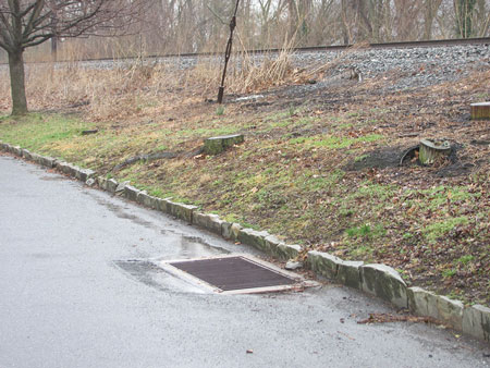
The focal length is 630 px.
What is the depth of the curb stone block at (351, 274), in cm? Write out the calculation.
Edges: (350, 260), (350, 287)
True size ≈ 24.2 cm
Size in the image = 287 - 260 = 27 px
Distance = focal length · true size / size in the image = 630 · 24.2 / 27 = 564.7 cm
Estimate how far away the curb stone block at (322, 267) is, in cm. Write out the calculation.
Edges: (307, 259), (337, 269)
True size ≈ 31.2 cm
Size in the image = √((337 - 307)² + (269 - 259)²) = 32 px
Distance = focal length · true size / size in the image = 630 · 31.2 / 32 = 614.2 cm
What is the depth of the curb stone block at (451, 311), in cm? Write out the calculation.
Edges: (439, 296), (461, 330)
True size ≈ 30.6 cm
Size in the image = √((461 - 439)² + (330 - 296)²) = 40 px
Distance = focal length · true size / size in the image = 630 · 30.6 / 40 = 481.9 cm
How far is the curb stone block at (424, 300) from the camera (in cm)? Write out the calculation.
Edges: (422, 288), (422, 316)
True size ≈ 22.4 cm
Size in the image = 316 - 288 = 28 px
Distance = focal length · true size / size in the image = 630 · 22.4 / 28 = 504.0 cm
